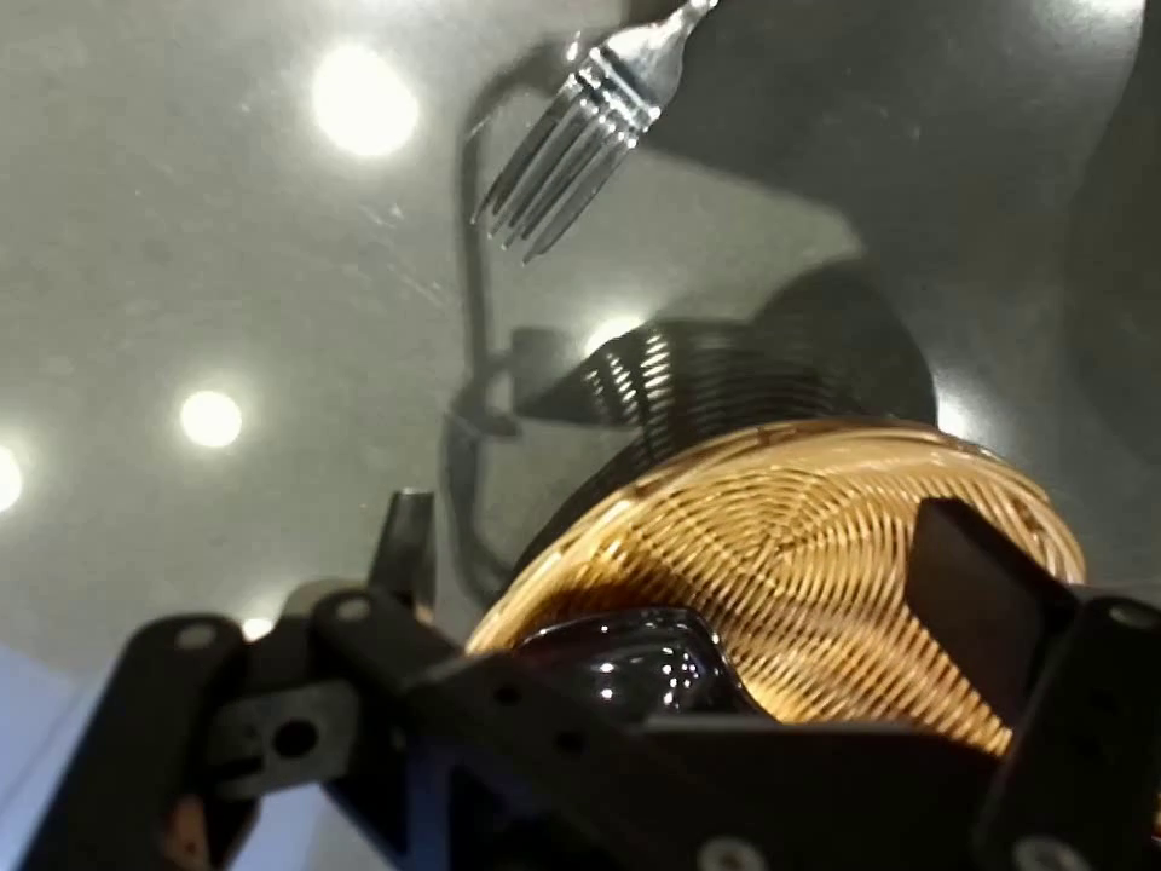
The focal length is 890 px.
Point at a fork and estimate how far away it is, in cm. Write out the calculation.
Position in the image: (591, 126)
Endpoints: (562, 86), (636, 144)
Size in pixels = sqrt((636 - 562)**2 + (144 - 86)**2) = 94 px
Physical size ~ 2.6 cm
Distance from the camera = focal length * physical size / size in pixels = 890 * 2.6 / 94 = 24.6 cm
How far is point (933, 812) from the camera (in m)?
0.085
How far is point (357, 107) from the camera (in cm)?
25.0
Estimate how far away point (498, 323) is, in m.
0.276
